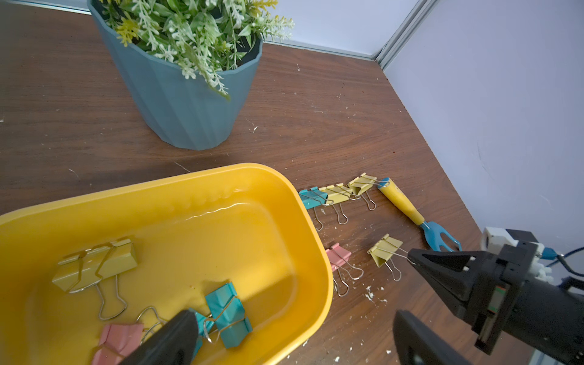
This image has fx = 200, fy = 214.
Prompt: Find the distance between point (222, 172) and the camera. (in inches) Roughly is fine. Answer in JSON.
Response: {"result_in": 8}

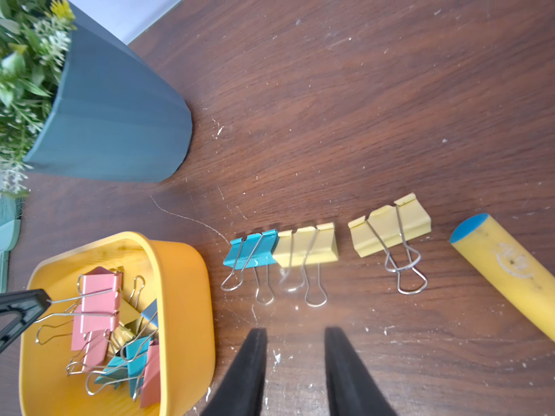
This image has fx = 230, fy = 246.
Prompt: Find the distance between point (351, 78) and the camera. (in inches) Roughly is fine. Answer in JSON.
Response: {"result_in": 8}

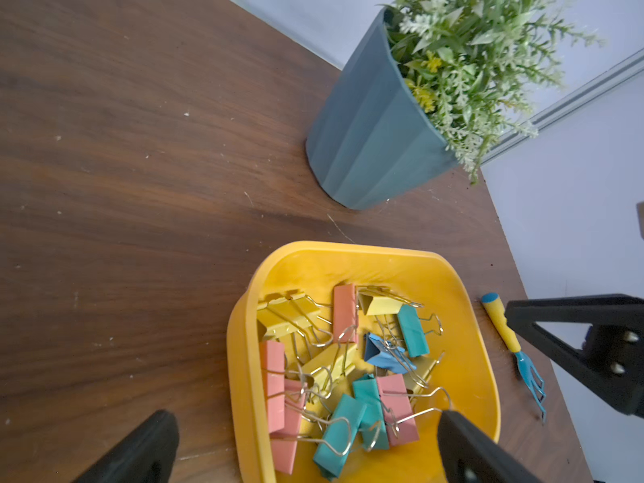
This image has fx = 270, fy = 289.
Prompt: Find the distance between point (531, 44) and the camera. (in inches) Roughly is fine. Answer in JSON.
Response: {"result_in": 8}

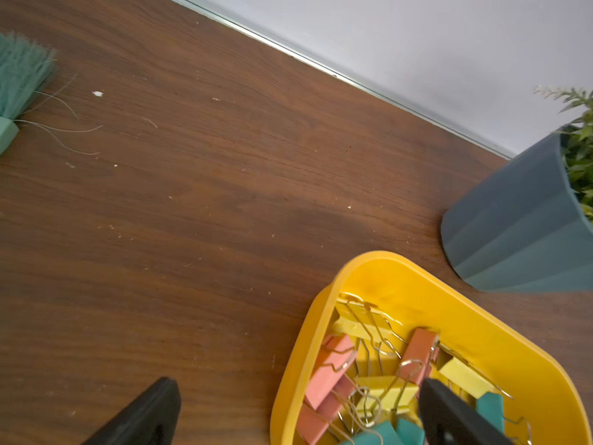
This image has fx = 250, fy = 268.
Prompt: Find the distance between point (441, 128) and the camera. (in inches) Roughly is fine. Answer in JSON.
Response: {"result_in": 15}

